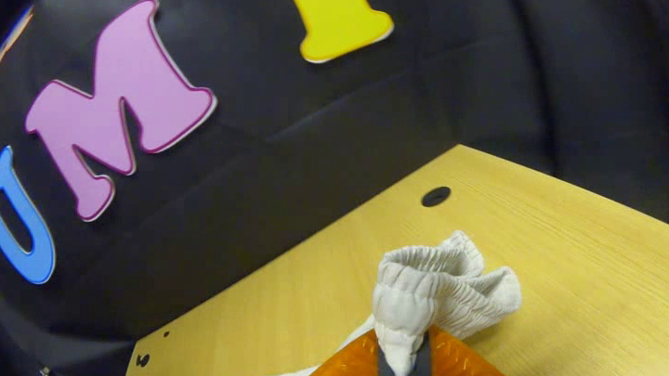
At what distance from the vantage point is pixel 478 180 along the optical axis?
1.472ft

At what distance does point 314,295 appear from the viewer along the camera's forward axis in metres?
0.418

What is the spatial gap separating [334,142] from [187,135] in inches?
10.69

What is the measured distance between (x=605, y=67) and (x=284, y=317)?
2.483ft

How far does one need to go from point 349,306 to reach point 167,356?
482 mm

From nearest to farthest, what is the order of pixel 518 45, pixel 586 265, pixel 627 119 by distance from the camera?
pixel 586 265, pixel 627 119, pixel 518 45

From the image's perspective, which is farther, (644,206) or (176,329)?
(176,329)

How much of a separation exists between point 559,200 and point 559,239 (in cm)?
7.9

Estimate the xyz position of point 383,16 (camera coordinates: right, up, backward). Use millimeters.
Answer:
(71, 360, -458)

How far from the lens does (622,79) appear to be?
31.9cm

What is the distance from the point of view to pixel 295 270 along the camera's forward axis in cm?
51.1

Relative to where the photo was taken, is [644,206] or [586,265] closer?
[586,265]

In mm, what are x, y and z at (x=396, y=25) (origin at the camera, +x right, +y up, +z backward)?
(101, 358, -486)

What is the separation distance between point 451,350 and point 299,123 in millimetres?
484

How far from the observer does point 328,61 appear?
484 mm

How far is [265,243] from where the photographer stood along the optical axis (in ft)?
1.919

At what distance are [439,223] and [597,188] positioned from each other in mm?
418

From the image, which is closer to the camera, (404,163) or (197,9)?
(197,9)

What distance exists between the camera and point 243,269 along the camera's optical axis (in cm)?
59.1

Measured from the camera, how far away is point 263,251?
589 mm

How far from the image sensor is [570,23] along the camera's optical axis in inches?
13.41

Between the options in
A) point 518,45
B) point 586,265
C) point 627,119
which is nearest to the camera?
point 586,265

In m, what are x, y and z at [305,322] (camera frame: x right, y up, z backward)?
(-0.048, -0.208, -0.372)
